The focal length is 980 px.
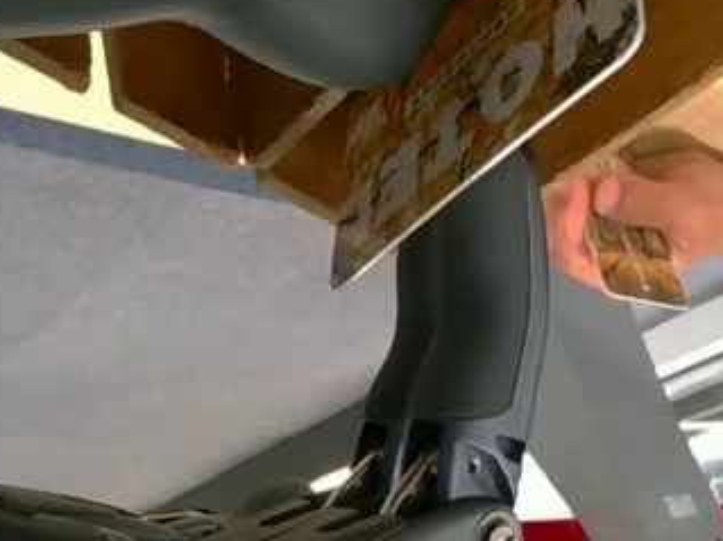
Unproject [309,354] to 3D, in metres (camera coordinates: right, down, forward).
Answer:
(-0.159, 0.266, 3.087)

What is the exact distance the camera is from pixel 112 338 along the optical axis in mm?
2605

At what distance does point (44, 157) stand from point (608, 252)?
1.533 meters

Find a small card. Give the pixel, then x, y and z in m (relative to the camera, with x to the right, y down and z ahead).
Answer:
(633, 261), at (0.115, -0.004, 0.405)

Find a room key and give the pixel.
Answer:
[490, 73]

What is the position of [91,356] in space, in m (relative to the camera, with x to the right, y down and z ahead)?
(-0.728, 0.237, 2.691)

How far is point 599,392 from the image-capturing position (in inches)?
48.92

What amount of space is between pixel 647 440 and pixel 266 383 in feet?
6.929

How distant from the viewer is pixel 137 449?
3.601m

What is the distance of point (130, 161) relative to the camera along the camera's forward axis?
1842 mm

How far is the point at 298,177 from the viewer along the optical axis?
158 millimetres

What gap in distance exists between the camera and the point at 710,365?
13.263 feet

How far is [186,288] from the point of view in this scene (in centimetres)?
242.5

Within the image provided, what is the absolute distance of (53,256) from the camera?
83.76 inches
